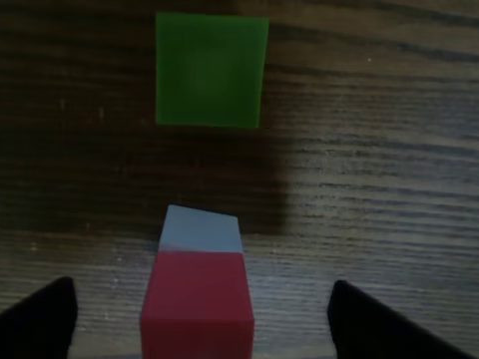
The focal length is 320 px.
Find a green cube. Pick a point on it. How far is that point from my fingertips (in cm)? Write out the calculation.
Where the fingertips would meet: at (199, 299), depth: about 9.6 cm
Green cube: at (211, 45), depth: about 7.5 cm
Forward = object depth - fingertip depth = 7.5 - 9.6 = -2.1 cm
Right of the fingertips: about 0.3 cm
Down from the fingertips: about -6.7 cm
Distance = sqrt(forward^2 + right^2 + down^2) = sqrt((-2.1)^2 + 0.3^2 + (-6.7)^2) = 7.0 cm
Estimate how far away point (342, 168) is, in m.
0.112
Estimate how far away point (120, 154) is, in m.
0.112
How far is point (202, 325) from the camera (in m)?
0.070
